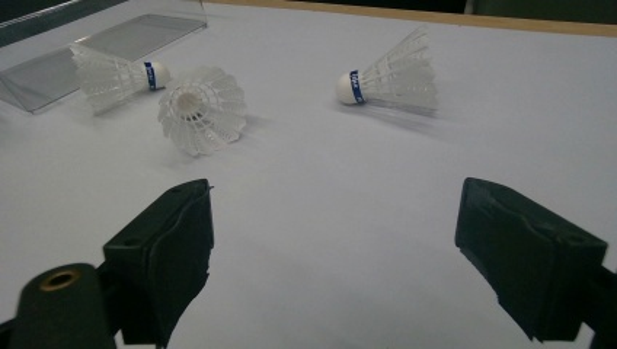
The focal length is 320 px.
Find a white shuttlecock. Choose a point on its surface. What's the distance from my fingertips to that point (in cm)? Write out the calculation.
Where the fingertips would meet: at (332, 198), depth ≈ 11.2 cm
White shuttlecock: at (202, 115), depth ≈ 22.9 cm
Forward = object depth − fingertip depth = 22.9 − 11.2 = 11.7 cm
Right of the fingertips ≈ -8.5 cm
Down from the fingertips ≈ -5.2 cm
Straight-line distance = √(forward² + right² + down²) = √(11.7² + (-8.5)² + (-5.2)²) = 15.4 cm
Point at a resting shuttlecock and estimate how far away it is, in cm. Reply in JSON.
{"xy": [395, 83], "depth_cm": 23.7}
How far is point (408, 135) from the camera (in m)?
0.231
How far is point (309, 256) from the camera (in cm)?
16.7
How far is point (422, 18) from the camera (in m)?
0.396
